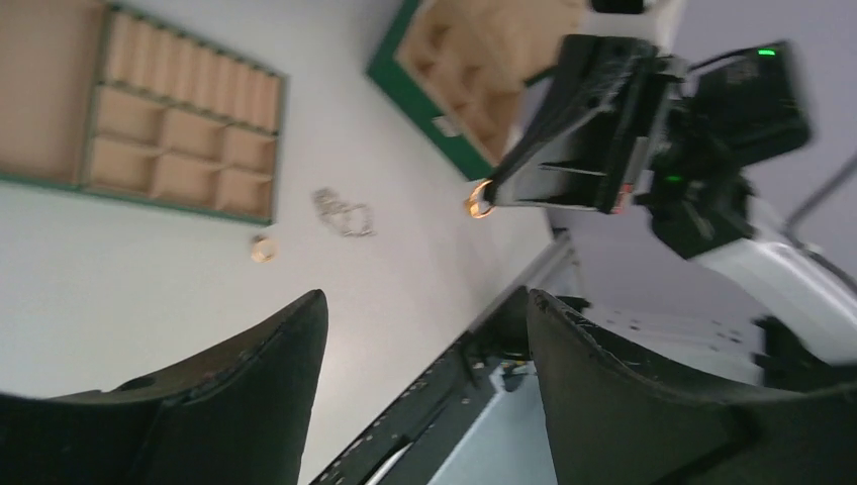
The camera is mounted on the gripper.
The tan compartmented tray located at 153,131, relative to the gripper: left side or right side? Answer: left
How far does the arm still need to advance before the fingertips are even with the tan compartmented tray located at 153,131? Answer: ~21.9 centimetres
